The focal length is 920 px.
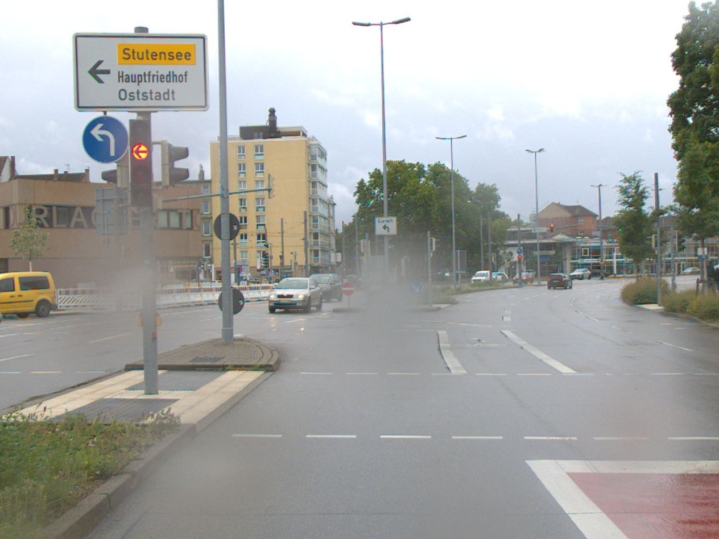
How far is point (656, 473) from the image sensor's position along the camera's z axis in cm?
709

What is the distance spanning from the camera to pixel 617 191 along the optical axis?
172 feet

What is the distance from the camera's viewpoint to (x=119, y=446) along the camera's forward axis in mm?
7234

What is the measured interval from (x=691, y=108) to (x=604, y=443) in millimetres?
46993

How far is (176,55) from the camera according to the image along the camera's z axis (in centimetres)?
1200

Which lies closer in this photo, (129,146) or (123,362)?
(129,146)

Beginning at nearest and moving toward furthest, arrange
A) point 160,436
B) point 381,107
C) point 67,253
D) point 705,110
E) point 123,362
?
point 160,436
point 123,362
point 381,107
point 705,110
point 67,253

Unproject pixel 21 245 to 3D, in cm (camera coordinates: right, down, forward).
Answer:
(-1833, -125, 5012)

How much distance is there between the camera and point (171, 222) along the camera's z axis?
64.1m

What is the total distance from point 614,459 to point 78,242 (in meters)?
55.6

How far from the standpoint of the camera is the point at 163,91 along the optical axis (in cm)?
1198

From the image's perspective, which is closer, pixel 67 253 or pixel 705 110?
pixel 705 110

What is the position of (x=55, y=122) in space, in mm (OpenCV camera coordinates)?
(-3864, -1780, 11734)

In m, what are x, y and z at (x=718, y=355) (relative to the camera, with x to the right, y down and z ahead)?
(6.96, 1.58, 17.67)

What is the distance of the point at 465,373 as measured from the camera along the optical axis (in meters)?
14.8

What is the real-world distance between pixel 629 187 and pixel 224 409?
1752 inches

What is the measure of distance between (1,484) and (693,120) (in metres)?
49.0

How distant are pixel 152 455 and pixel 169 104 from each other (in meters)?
5.86

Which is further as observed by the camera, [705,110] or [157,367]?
[705,110]

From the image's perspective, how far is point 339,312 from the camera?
39.4 metres

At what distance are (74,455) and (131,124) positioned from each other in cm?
591

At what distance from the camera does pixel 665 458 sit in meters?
7.83

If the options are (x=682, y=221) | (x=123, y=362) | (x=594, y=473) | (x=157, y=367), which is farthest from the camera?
(x=682, y=221)
